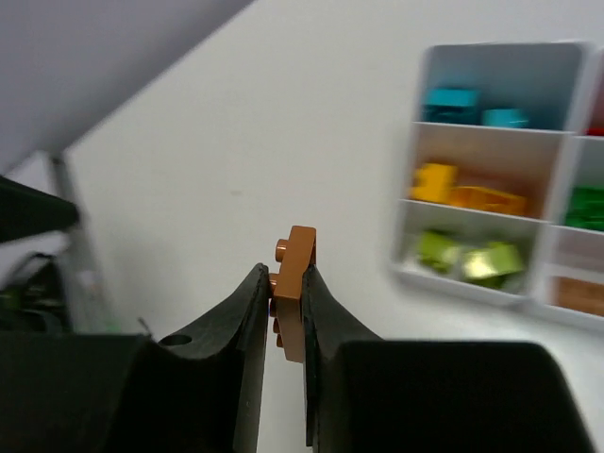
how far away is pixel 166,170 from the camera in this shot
48.2 cm, roughly.
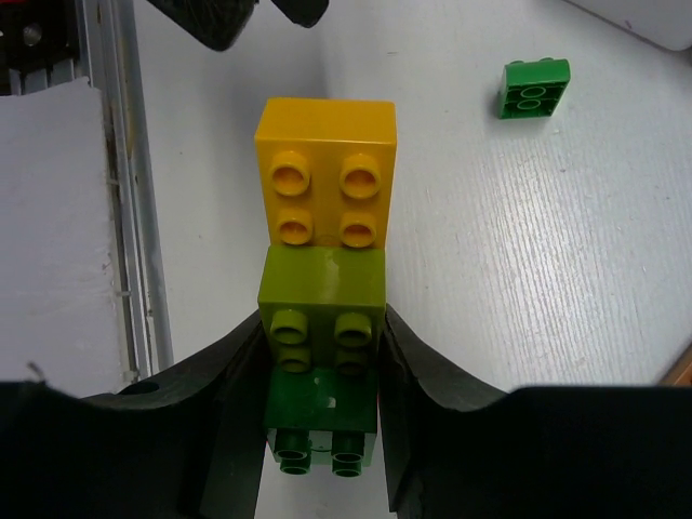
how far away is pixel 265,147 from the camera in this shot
9.3 cm, roughly.
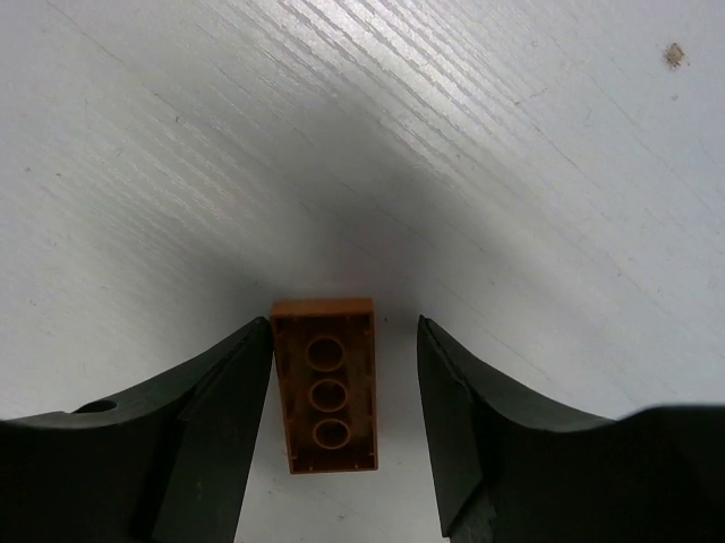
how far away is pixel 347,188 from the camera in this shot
13.5 cm, roughly.
